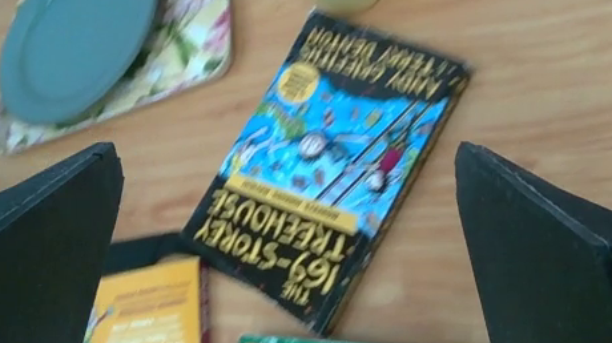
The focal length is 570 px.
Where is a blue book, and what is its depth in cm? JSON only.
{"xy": [334, 138], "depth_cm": 39.3}
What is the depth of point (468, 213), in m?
0.139
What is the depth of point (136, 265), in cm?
45.1
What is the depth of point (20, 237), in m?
0.095
